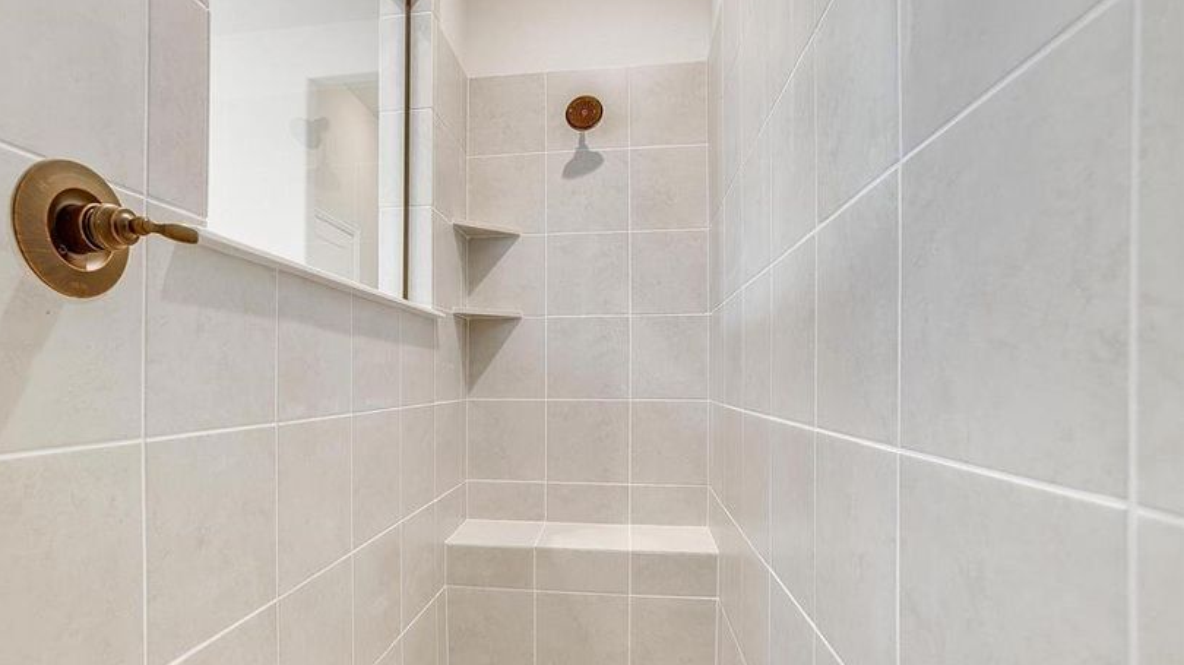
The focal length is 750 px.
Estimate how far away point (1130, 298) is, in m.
0.592
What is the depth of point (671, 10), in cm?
273.0
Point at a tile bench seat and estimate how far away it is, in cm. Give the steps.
Position in the image: (583, 601)
Opposite edges: (449, 592), (712, 610)
Size in the image = √((712 - 449)² + (610 - 592)²) = 264 px
Physical size ≈ 85.6 cm
Depth = focal length × physical size / size in the image = 750 × 85.6 / 264 = 243.2 cm
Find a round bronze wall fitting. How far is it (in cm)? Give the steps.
Position in the image: (78, 228)
Opposite edges: (13, 196), (192, 243)
Size in the image = √((192 - 13)² + (243 - 196)²) = 185 px
Physical size ≈ 22.4 cm
Depth = focal length × physical size / size in the image = 750 × 22.4 / 185 = 90.8 cm
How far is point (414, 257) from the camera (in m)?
2.310
